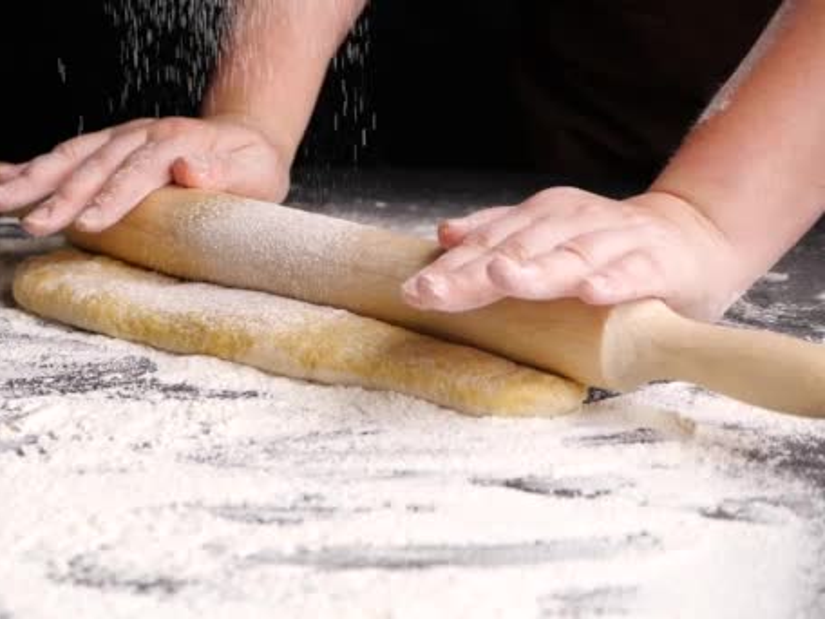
Please give distance of the point at (355, 409) from the dough at (284, 337). Answer in mm. Number only.
=> 63
i need the depth for the dough at (284, 337)
Answer in mm. Number only.
=> 1102
At what distance from the camera does the point at (807, 447) appear in mm? Number only.
=> 1017
